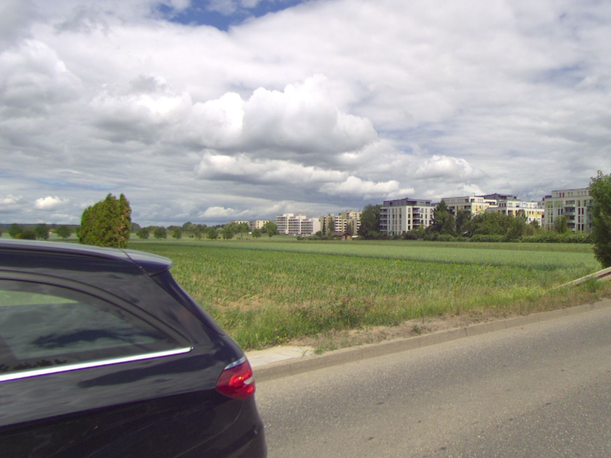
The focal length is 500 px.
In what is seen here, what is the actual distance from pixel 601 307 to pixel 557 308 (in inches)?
60.5

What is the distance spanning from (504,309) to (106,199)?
18181mm

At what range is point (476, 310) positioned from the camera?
758 centimetres

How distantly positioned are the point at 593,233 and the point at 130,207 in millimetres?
18542

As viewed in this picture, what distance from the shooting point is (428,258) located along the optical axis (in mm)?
44988

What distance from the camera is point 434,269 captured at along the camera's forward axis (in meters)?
34.0

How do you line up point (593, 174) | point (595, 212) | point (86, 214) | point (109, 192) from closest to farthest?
1. point (595, 212)
2. point (593, 174)
3. point (109, 192)
4. point (86, 214)

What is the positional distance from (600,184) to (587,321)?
9073 millimetres

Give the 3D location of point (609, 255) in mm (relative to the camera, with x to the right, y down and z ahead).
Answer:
(9278, 785, 14557)

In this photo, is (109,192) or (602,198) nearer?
(602,198)

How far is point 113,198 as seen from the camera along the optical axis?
21780 millimetres

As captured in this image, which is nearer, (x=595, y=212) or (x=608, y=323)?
(x=608, y=323)

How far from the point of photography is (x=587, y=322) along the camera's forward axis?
7.74m

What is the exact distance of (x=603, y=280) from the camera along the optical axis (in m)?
11.0

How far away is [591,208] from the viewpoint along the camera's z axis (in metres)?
15.5

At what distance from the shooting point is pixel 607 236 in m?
14.3

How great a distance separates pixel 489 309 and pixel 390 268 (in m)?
28.5

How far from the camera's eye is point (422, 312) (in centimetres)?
785

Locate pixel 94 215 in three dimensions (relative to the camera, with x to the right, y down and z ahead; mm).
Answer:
(-9897, -601, 24579)

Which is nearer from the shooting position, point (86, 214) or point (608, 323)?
point (608, 323)

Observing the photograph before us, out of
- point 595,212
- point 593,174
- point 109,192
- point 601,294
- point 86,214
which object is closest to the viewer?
point 601,294

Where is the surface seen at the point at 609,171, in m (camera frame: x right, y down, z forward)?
(9.80, -1.77, 15.40)

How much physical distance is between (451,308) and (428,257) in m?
38.3
